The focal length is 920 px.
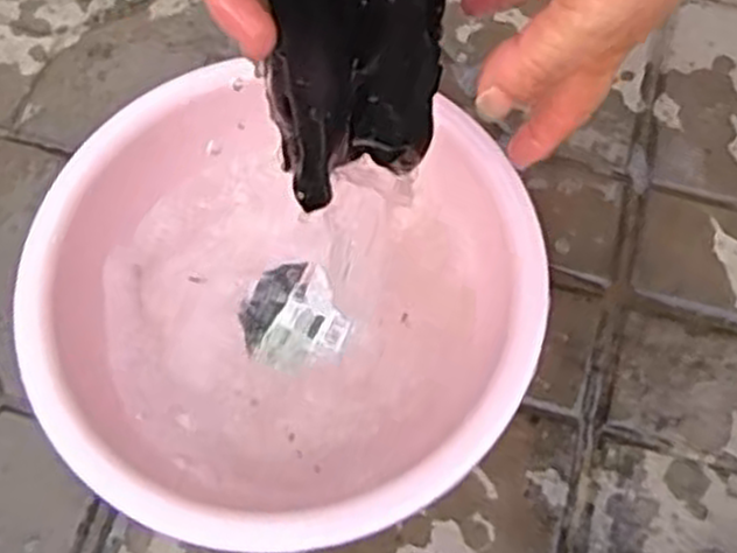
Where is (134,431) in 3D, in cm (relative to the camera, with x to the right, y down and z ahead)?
(-12.8, 8.2, 53.0)

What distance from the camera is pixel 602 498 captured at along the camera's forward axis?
0.55 meters

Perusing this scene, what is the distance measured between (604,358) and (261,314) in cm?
21.3

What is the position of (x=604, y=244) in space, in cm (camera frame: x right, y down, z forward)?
(15.4, -2.2, 60.1)

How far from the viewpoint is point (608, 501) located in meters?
0.55

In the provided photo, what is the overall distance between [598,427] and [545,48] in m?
0.35

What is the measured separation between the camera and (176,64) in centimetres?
66.4

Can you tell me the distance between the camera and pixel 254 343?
57.0cm

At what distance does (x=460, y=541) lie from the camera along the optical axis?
535 millimetres

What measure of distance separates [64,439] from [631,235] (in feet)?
1.19

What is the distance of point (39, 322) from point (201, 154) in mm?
153

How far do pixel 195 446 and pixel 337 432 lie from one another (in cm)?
7.9

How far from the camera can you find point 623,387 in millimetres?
571

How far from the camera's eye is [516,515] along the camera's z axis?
539 mm

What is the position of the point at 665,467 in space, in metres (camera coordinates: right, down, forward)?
(0.173, 0.108, 0.554)

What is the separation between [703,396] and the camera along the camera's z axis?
0.57m

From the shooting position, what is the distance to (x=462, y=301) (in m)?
0.55
